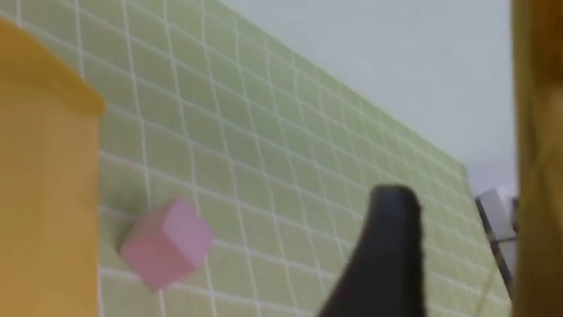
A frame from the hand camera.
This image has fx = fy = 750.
Before I pick it up, is the pink cube wider than 0.1 metres? Answer in JSON.

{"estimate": false}

I want the one farther from the camera, the yellow dustpan or the green grid mat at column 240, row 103. Answer in JSON.

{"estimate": "green grid mat"}

How far into the scene is the pink cube, counting from the camera? Answer in m. Round it. Answer in JSON.

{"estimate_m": 0.44}

